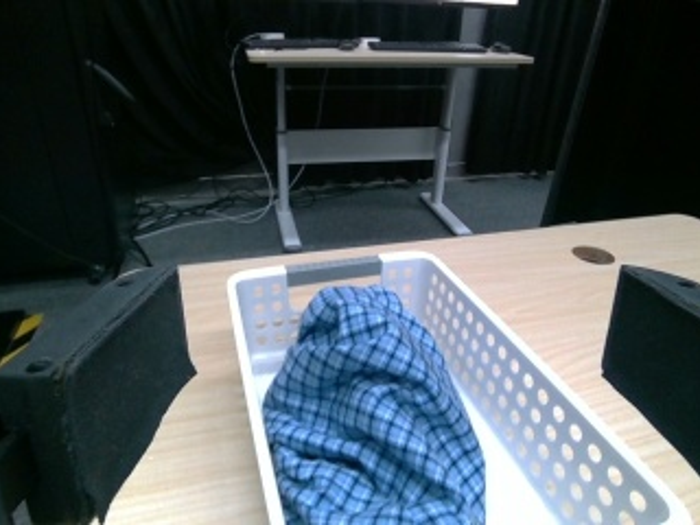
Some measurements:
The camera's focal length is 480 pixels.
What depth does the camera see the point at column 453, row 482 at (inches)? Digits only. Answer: 8.7
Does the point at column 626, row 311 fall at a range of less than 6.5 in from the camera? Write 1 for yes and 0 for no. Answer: 1
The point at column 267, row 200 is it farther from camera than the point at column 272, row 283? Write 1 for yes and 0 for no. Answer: 1
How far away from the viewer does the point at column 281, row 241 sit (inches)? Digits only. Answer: 79.3
